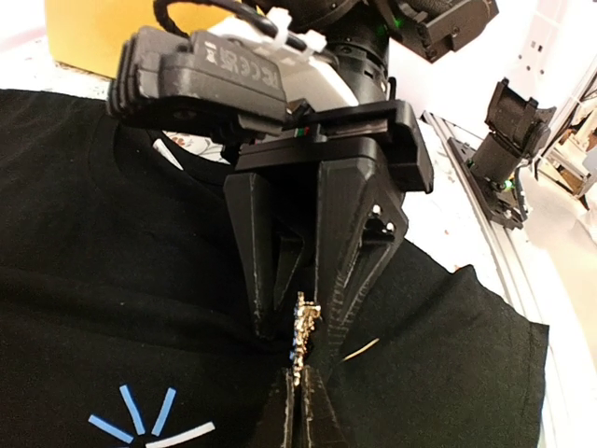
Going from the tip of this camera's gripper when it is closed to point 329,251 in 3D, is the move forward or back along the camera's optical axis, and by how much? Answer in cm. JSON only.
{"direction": "forward", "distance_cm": 2.4}

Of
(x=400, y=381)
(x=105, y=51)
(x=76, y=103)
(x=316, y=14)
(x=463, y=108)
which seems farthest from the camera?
(x=463, y=108)

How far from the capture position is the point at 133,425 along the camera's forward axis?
0.10 m

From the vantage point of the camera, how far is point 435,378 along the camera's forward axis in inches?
6.47

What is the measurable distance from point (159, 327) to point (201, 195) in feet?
0.31

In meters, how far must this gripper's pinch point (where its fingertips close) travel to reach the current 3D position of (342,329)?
0.04

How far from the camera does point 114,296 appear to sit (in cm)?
14.1

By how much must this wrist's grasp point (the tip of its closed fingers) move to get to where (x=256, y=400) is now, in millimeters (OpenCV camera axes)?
(-18, 32, 37)

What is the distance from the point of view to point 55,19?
248mm

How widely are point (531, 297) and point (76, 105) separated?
18.94 inches

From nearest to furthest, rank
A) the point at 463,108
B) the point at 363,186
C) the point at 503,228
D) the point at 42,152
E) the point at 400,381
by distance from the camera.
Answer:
the point at 363,186, the point at 400,381, the point at 42,152, the point at 503,228, the point at 463,108

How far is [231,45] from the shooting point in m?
0.08

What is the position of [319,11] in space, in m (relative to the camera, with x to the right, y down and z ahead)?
(0.012, -0.104, 0.136)

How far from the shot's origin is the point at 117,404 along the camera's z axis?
108 mm

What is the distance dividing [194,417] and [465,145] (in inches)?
20.74

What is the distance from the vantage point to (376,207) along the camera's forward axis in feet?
0.42

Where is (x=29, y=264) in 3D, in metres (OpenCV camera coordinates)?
(-0.148, 0.025, 0.133)

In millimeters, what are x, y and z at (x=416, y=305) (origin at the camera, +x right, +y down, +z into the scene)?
(82, 58, 200)

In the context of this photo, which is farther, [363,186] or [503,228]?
[503,228]

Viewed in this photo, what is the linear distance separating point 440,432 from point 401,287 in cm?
10.0

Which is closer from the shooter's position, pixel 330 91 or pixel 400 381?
pixel 330 91

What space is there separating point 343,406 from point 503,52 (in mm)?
638

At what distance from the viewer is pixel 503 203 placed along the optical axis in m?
0.36

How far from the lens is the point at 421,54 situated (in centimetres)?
16.9

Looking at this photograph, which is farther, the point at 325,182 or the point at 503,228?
the point at 503,228

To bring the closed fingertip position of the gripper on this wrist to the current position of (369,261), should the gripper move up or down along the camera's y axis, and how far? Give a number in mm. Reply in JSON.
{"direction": "up", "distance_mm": 32}

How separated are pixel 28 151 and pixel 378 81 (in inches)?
10.06
